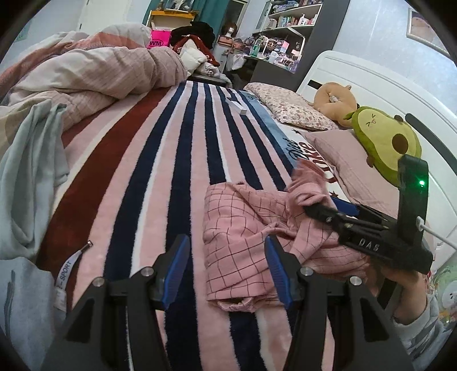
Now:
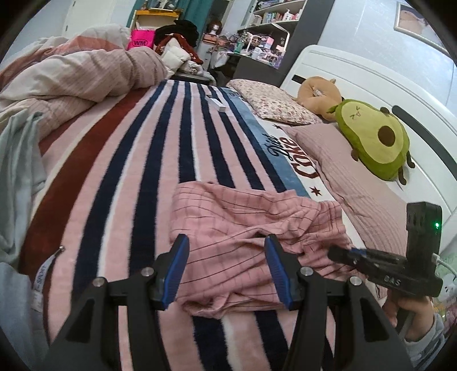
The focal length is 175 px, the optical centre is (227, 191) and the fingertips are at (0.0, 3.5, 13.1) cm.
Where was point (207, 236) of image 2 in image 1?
[238, 234]
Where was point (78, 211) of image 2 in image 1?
[107, 206]
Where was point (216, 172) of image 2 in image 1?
[244, 173]
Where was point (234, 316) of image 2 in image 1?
[267, 310]
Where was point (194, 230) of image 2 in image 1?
[227, 229]
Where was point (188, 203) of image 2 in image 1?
[221, 203]
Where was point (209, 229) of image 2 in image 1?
[240, 228]
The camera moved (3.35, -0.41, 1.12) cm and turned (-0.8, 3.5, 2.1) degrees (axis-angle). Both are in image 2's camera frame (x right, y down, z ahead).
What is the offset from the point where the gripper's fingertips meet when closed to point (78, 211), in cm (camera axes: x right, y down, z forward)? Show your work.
In image 1: (107, 206)
Lens distortion: too large to triangulate
Estimated depth ≈ 18.2 cm
Right of the camera ≈ -21.2 cm
Down from the camera ≈ 2.7 cm
Offset = (right, down, depth) − fingertips = (-21.2, 2.7, 18.2) − (0.0, 3.5, 13.1) = (-21.2, -0.8, 5.1) cm
Between the fingers? no
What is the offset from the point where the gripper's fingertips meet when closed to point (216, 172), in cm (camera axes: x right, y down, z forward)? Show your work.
In image 1: (244, 173)
Lens distortion: small
Without the rotation = (244, 173) rotated by (0.8, -3.5, -2.1) degrees = (233, 170)
Parallax in x = 233 − 216 = 17 px
Pixels from centre = 233 − 227 = 6 px
Depth = (focal length × move right − pixels from centre × move ahead) ÷ parallax = (175 × 3.35 − 6 × 1.12) ÷ 17 = (586.25 − 6.72) ÷ 17 = 579.53 ÷ 17 = 34.1 cm
Right of the camera ≈ -2.0 cm
Down from the camera ≈ -3.8 cm
Offset = (right, down, depth) − fingertips = (-2.0, -3.8, 34.1) − (0.0, 3.5, 13.1) = (-2.0, -7.3, 21.0) cm
Between the fingers? no
